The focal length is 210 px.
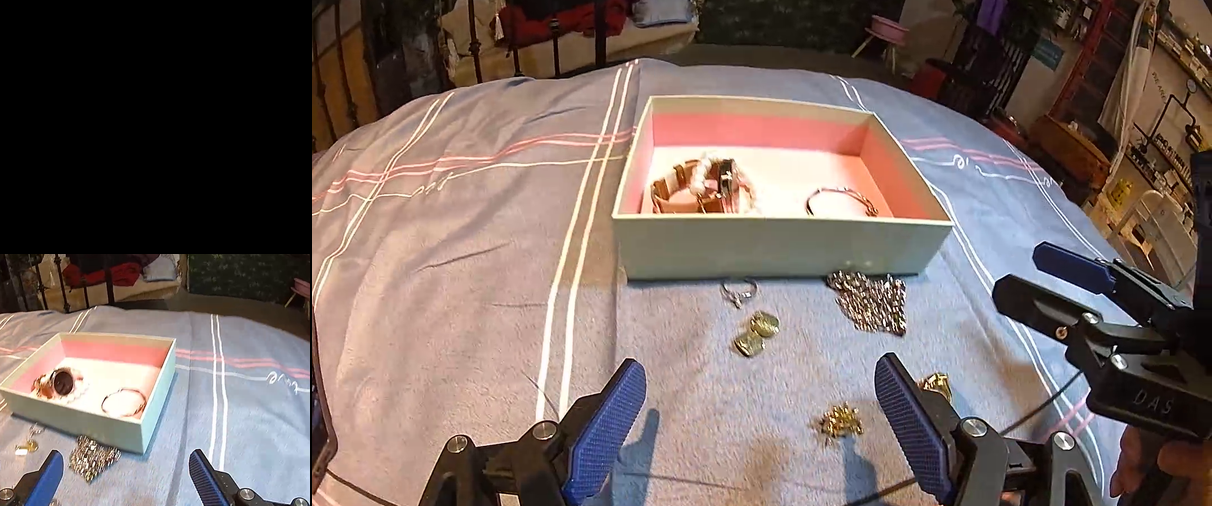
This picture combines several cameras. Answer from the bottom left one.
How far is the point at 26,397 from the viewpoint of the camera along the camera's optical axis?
0.653ft

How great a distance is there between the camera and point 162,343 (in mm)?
287

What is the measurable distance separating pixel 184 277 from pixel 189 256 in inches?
12.12

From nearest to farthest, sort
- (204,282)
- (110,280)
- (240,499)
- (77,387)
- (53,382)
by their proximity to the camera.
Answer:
1. (240,499)
2. (53,382)
3. (77,387)
4. (110,280)
5. (204,282)

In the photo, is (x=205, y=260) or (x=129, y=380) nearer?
(x=129, y=380)

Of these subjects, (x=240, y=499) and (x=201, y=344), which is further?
(x=201, y=344)

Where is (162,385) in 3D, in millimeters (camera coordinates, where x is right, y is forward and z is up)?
(8, 232, -6)

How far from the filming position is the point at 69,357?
13.66 inches

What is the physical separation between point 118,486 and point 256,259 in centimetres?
278.6

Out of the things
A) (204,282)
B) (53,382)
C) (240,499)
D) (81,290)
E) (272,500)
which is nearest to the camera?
(240,499)

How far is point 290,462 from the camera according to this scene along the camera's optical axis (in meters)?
0.186

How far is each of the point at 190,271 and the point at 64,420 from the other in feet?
7.831

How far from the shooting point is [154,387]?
0.203m

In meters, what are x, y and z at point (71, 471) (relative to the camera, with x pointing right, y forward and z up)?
(-0.081, 0.179, -0.090)

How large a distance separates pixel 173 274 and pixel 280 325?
3.964 feet

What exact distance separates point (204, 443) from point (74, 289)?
1494 mm

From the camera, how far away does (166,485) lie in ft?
0.566

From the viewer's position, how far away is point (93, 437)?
206mm

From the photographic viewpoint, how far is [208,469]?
9.1cm

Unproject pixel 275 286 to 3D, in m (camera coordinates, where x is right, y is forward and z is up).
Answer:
(1.637, 2.217, 1.248)

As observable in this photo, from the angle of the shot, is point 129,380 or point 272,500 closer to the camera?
point 272,500

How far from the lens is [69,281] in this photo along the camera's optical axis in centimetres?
134.3

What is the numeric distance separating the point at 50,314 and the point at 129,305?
132.3cm
